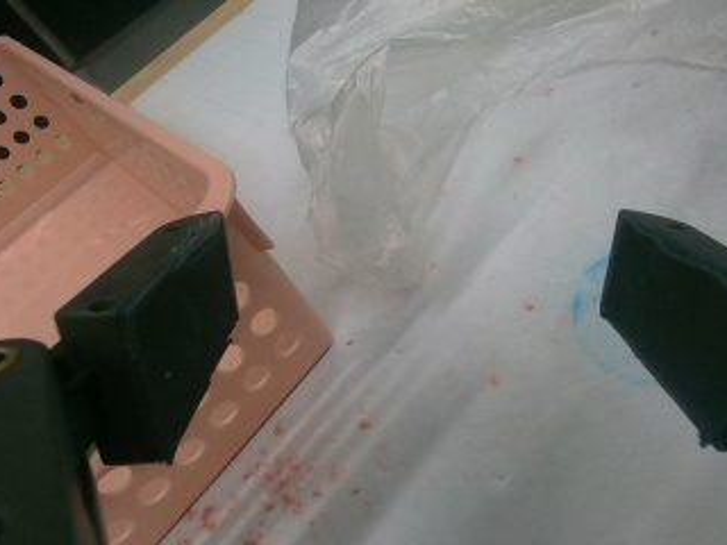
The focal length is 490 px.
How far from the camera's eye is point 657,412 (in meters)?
0.133

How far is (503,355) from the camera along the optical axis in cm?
16.0

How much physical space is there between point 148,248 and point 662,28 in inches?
9.59

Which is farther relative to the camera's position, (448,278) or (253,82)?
(253,82)

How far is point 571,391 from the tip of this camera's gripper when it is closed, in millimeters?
76

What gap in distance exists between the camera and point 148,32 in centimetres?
154.2

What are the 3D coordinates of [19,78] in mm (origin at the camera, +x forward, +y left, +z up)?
(308, 205, 116)

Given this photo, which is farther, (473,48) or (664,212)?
(473,48)

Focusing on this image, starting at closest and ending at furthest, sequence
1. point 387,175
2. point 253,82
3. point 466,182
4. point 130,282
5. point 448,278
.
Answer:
point 130,282, point 448,278, point 466,182, point 387,175, point 253,82

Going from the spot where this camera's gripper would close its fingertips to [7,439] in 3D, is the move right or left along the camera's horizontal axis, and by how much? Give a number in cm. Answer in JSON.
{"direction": "left", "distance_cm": 5.1}

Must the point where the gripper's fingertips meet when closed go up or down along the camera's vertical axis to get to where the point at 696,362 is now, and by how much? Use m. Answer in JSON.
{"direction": "down", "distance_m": 0.019}

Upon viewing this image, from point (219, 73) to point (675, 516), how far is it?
36.9cm

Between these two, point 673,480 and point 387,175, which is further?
point 387,175

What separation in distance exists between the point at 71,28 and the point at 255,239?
1.621 metres

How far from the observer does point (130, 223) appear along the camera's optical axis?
0.290 m

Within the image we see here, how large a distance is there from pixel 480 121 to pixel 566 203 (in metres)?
0.067

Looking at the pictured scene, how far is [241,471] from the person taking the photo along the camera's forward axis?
0.570 feet

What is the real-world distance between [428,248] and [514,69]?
4.44 inches

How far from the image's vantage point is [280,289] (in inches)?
6.17

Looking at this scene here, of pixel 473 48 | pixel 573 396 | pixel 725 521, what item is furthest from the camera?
pixel 473 48

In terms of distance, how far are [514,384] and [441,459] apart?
0.033 meters

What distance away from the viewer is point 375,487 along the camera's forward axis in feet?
0.501

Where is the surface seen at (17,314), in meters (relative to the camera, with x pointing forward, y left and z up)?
(0.281, 0.189, -0.023)

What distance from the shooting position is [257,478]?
0.558ft

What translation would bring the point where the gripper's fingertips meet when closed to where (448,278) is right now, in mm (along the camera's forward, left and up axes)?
(79, -21, -7)

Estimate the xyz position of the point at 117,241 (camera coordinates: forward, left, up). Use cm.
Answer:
(28.4, 13.7, 1.7)

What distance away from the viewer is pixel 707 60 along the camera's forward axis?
0.647 feet
